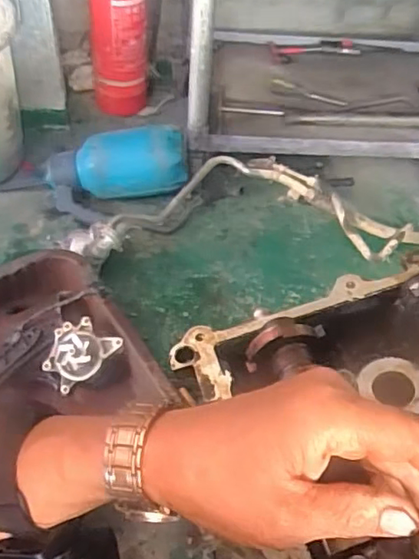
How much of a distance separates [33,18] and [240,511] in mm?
1226

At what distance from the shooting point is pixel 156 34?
1.40 metres

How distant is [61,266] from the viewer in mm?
940

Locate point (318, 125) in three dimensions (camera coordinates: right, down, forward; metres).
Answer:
(0.220, -0.303, 1.149)

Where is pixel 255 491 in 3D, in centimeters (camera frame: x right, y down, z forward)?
(1.8, 8.3, 21.1)

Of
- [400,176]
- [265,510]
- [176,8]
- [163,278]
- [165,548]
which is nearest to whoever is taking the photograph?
[265,510]

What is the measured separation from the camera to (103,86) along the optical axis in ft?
4.39

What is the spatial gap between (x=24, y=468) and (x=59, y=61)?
1233 mm

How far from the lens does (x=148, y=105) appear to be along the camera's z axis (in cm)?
135.9

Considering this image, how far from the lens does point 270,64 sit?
125.9 centimetres

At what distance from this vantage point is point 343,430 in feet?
0.69

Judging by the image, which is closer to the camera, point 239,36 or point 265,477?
point 265,477

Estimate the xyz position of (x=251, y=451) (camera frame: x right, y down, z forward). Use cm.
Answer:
(1.7, 6.9, 21.6)

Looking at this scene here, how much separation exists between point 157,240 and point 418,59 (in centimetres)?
70.1

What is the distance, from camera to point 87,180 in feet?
3.64

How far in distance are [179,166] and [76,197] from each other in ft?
0.71

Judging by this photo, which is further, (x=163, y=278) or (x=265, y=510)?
(x=163, y=278)

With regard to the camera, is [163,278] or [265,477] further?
[163,278]

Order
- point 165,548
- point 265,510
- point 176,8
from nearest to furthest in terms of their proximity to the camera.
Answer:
point 265,510, point 165,548, point 176,8

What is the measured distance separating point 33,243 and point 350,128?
0.66 metres

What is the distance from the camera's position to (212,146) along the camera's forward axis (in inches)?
45.24

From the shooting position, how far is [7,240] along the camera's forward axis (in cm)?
106.1

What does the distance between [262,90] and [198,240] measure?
0.37 metres
